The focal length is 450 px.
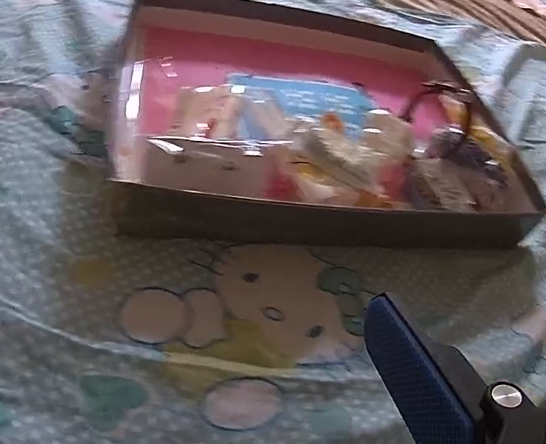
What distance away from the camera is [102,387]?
0.561ft

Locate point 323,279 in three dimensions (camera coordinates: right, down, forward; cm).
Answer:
(2.8, 3.1, 24.5)

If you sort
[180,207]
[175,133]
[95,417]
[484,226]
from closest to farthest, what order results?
[95,417], [180,207], [175,133], [484,226]

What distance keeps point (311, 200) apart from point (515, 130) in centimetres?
28.2

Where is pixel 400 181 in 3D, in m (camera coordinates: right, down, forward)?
(0.088, -0.026, 0.303)

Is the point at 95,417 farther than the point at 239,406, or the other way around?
the point at 239,406

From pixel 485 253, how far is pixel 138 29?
0.315m

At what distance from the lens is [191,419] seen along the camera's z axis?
177 millimetres

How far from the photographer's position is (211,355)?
19.6 cm

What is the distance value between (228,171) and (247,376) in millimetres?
99

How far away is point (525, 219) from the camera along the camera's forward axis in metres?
0.282

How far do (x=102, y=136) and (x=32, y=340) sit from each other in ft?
0.458

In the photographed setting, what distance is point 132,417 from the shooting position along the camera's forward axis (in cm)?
16.9

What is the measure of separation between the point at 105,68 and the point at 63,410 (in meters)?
0.235

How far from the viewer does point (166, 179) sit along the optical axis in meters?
0.217

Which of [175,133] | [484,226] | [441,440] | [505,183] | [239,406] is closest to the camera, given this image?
[441,440]

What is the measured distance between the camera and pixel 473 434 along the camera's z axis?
0.070m

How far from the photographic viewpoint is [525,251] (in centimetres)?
30.9

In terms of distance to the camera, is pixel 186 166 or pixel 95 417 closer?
pixel 95 417

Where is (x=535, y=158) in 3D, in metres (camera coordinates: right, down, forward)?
(0.266, -0.054, 0.398)

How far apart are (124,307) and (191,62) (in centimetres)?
21.3

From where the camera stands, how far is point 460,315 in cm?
25.4

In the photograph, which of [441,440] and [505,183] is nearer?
[441,440]
